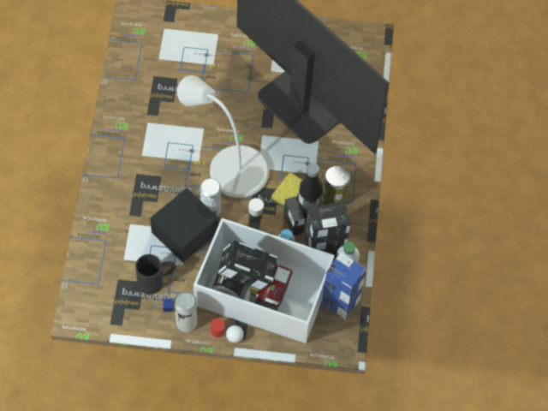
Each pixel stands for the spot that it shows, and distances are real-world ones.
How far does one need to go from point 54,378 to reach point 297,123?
1114 mm

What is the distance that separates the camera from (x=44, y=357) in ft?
14.546

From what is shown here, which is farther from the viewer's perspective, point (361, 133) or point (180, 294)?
point (361, 133)

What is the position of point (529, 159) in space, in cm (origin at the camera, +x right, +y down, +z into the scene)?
(83.8, -15.0, 481.9)

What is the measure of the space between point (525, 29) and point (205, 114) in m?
1.537

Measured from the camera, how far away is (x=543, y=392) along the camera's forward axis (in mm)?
4431

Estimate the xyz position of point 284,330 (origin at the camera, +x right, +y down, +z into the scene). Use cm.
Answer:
(2.7, 31.4, 367.3)

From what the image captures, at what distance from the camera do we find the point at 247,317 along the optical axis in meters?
3.681

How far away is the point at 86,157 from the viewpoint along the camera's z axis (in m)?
3.929

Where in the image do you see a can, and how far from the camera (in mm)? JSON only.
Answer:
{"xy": [336, 185], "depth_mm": 3773}

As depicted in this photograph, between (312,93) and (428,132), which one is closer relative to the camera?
(312,93)

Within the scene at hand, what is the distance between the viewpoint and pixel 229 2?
508.3 cm

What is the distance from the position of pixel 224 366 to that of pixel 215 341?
2.505 feet

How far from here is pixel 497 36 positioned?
16.568ft

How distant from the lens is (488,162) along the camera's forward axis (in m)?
4.809

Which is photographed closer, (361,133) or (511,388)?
(361,133)

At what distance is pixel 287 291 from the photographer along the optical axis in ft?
12.326

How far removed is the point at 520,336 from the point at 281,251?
1.102 metres
